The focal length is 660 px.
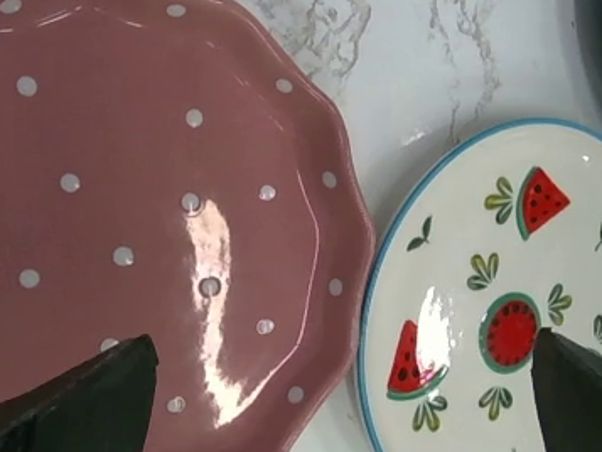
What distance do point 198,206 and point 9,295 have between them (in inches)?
2.79

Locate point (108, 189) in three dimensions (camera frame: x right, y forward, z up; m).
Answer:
(-0.066, 0.236, 0.012)

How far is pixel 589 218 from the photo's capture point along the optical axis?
0.344 metres

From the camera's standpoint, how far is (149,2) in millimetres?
228

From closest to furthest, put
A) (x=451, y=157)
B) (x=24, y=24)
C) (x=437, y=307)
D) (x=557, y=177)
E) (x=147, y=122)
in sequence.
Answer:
(x=24, y=24)
(x=147, y=122)
(x=451, y=157)
(x=437, y=307)
(x=557, y=177)

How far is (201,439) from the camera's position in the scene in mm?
255

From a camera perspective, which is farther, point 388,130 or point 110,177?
point 388,130

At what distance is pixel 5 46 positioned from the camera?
21.8 cm

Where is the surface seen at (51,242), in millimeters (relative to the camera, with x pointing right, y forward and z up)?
(-84, 229, -6)

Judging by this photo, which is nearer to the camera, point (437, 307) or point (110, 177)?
point (110, 177)

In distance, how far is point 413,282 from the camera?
30.0 centimetres

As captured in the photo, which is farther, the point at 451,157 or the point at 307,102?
the point at 451,157

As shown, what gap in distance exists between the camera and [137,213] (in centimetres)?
24.1

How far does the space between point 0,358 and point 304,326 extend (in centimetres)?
11.2

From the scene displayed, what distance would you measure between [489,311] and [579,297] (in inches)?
2.46

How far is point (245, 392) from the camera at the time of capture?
0.862 feet

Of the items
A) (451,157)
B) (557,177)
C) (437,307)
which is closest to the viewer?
(451,157)

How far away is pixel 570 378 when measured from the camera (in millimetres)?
117

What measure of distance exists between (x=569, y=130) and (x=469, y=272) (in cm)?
8.4

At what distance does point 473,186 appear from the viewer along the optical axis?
0.307 meters

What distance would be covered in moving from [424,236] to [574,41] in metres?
0.139

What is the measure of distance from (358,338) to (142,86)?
12.6cm

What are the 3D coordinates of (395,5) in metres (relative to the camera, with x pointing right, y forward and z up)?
(0.042, 0.292, 0.096)
